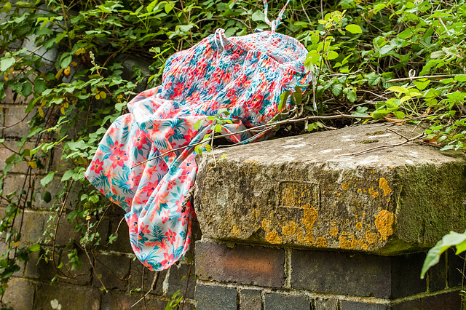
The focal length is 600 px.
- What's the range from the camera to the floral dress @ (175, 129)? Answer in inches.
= 60.2
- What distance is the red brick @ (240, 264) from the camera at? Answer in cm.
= 132.6
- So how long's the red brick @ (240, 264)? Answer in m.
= 0.197
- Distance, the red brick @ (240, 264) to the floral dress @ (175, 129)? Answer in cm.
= 40.5
